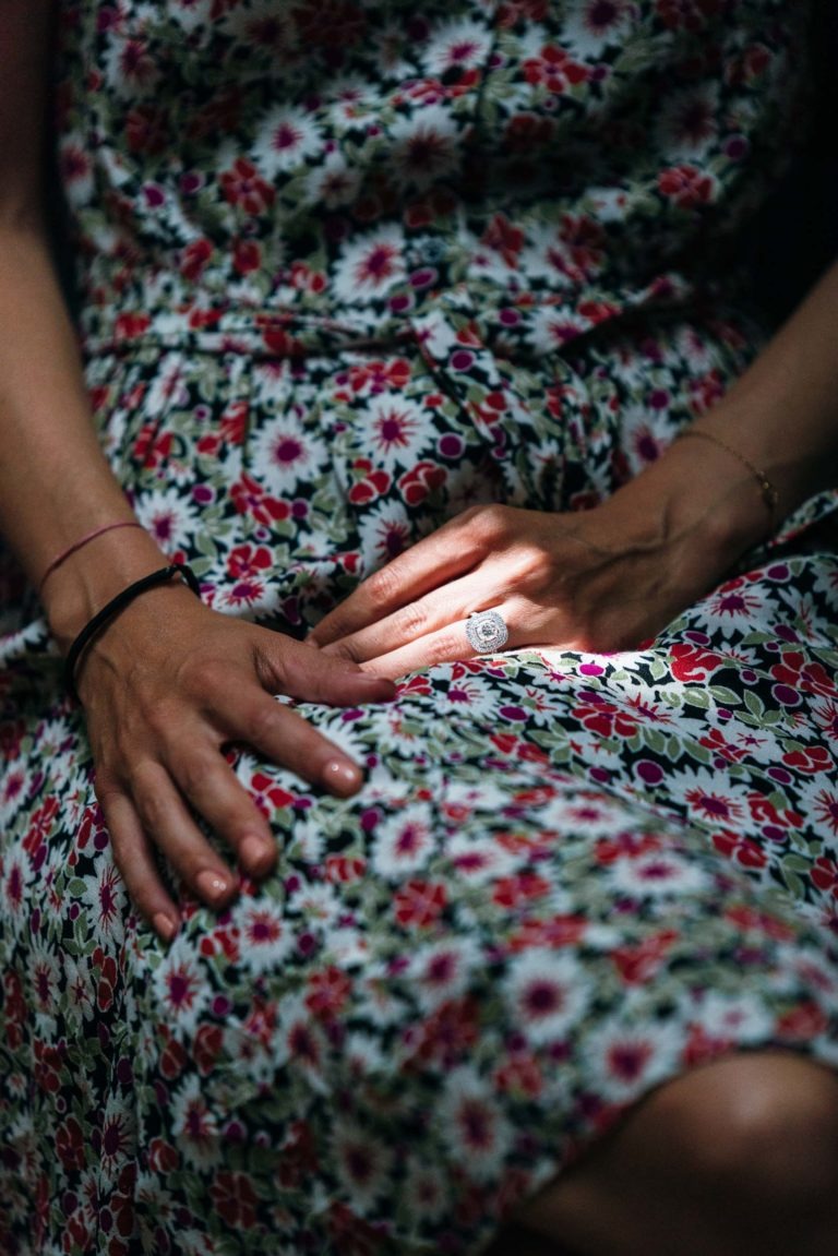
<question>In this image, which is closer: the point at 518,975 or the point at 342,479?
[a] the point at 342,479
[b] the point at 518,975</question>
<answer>b</answer>
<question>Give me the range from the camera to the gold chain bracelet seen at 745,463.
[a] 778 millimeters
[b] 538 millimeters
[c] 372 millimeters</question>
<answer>a</answer>
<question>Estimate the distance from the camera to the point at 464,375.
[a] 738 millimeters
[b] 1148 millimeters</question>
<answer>a</answer>
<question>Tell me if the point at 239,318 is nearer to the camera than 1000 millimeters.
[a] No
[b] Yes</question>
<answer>b</answer>
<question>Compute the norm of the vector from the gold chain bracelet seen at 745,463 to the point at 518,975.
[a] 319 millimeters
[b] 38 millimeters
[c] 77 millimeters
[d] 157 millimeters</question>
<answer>a</answer>
